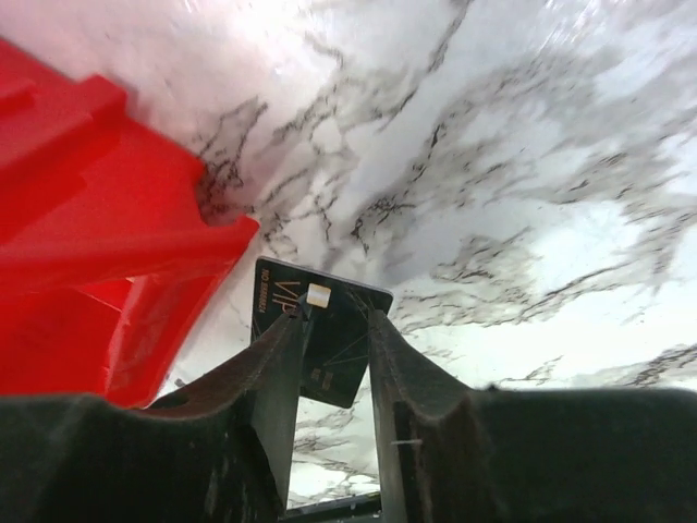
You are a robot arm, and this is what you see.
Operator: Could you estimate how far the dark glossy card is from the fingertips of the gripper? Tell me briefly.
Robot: roughly 5.3cm
